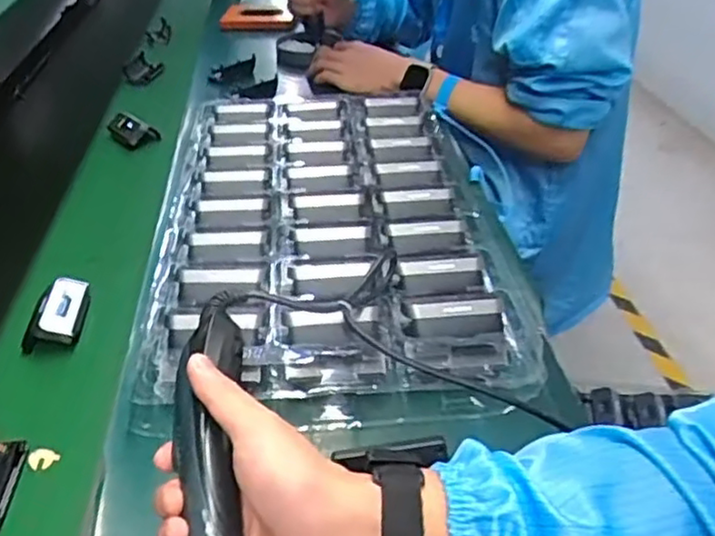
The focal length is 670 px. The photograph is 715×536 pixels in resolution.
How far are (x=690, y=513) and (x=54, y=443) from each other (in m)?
0.408

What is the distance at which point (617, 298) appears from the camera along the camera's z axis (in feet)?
5.318

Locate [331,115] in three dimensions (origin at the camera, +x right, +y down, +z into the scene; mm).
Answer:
(-32, -184, 816)

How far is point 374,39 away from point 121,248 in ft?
2.081

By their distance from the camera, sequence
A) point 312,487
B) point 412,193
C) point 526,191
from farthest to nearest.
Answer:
point 526,191
point 412,193
point 312,487

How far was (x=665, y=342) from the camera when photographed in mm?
1598

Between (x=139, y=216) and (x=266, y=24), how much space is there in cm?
62.6

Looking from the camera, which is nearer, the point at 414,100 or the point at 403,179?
the point at 403,179

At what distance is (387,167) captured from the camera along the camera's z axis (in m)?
0.700

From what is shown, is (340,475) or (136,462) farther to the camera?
(136,462)

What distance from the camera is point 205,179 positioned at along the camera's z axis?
0.684 metres

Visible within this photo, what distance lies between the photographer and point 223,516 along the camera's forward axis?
361 mm

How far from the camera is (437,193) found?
64.9cm

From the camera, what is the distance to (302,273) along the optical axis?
541 millimetres

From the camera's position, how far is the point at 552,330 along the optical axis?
46.68 inches

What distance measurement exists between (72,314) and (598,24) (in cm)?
62.4

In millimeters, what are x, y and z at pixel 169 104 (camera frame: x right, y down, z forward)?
(-286, -250, 1008)

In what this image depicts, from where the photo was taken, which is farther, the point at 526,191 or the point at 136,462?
the point at 526,191

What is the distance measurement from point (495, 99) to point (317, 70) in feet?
1.024

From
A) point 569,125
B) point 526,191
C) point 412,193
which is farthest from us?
point 526,191

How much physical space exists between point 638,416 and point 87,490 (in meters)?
0.782

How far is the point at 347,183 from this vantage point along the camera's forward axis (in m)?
0.700

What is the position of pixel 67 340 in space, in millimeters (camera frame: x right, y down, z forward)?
(-245, 61, 556)
